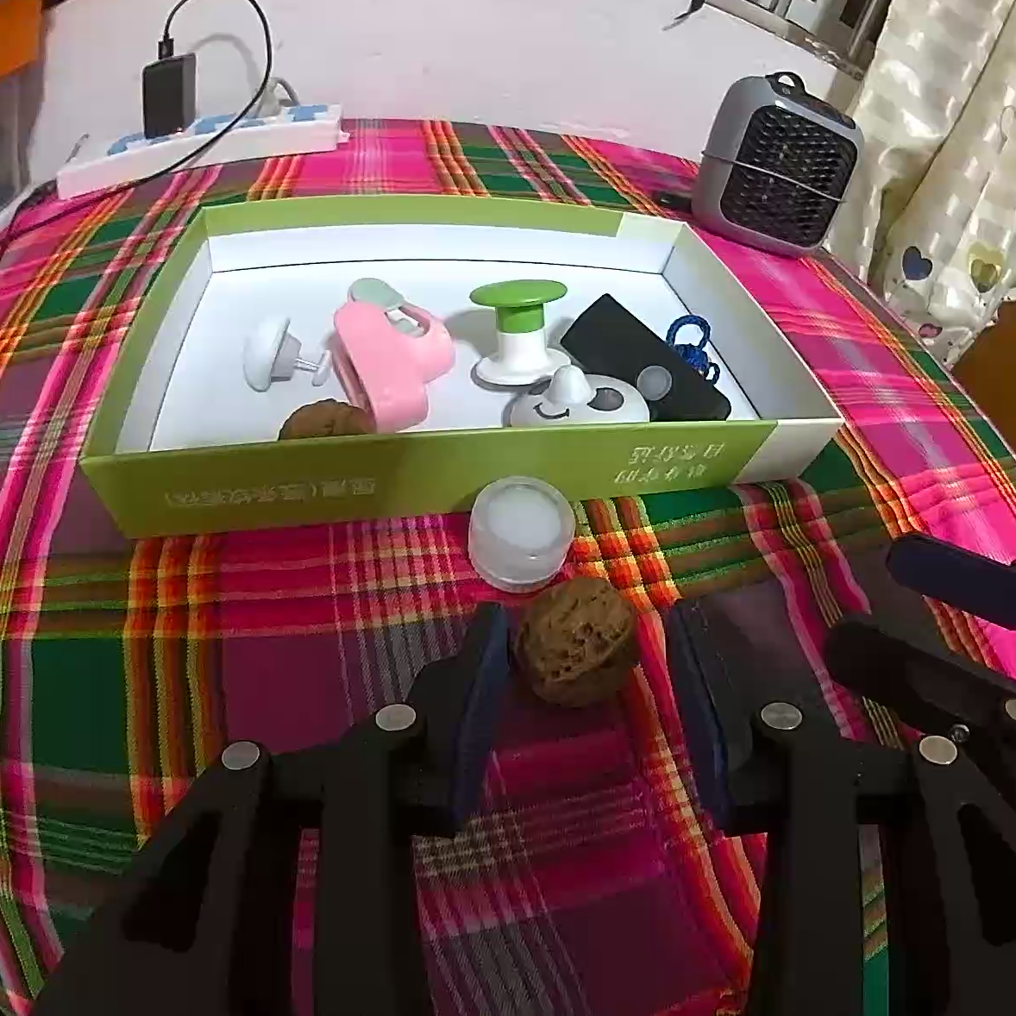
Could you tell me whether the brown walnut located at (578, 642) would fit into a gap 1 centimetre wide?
No.
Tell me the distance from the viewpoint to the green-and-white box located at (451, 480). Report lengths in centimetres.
About 13.8 centimetres.
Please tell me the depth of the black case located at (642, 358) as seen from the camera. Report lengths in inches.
About 7.4 inches.
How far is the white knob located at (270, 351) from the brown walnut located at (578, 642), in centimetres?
About 13.0 centimetres.
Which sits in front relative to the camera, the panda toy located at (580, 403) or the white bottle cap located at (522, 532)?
The white bottle cap.
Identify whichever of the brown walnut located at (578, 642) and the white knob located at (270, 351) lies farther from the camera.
The white knob.
